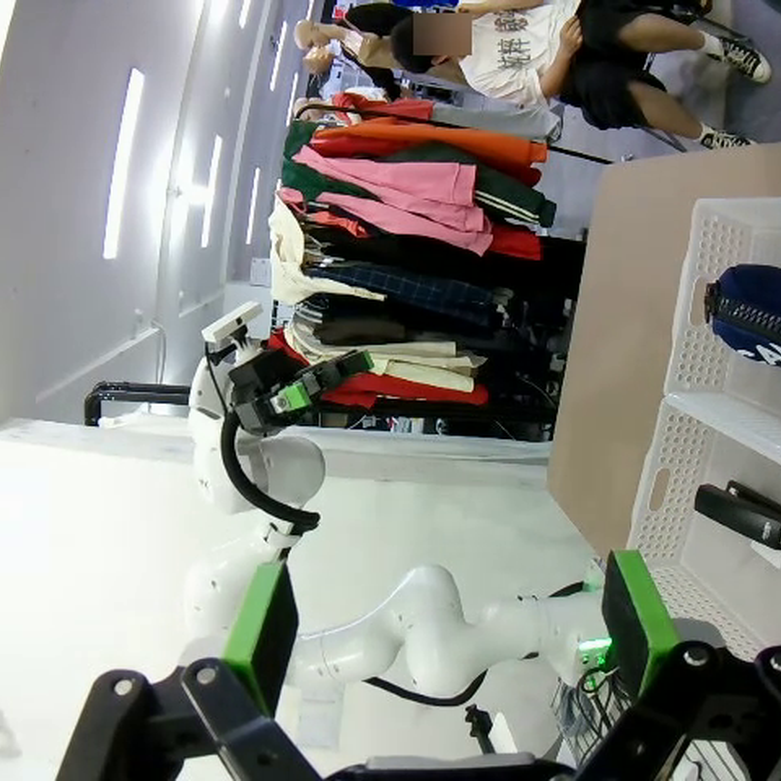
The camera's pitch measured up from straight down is 83 degrees.
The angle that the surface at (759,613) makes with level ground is 1 degree.
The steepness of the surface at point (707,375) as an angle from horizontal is 84 degrees.
